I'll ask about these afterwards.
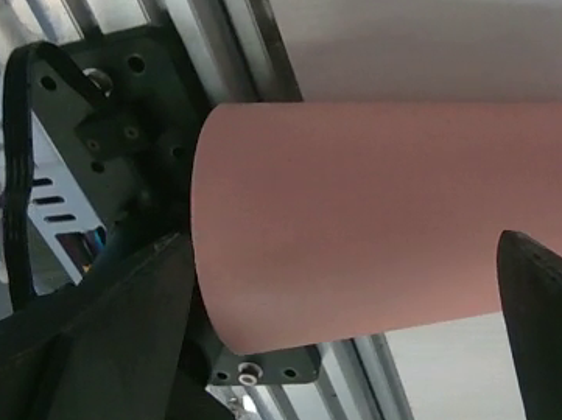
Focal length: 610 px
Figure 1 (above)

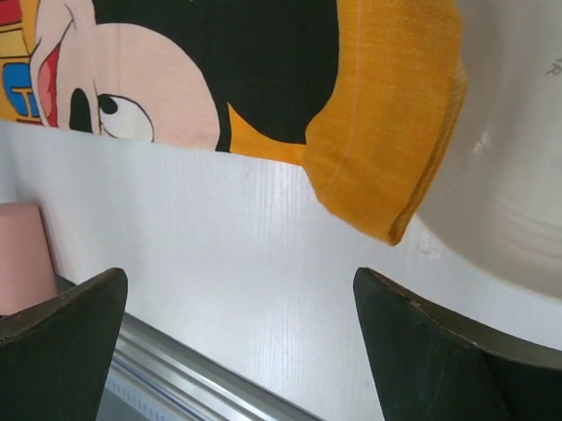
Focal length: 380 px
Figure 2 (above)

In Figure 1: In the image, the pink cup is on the right.
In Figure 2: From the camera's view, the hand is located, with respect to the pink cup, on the right.
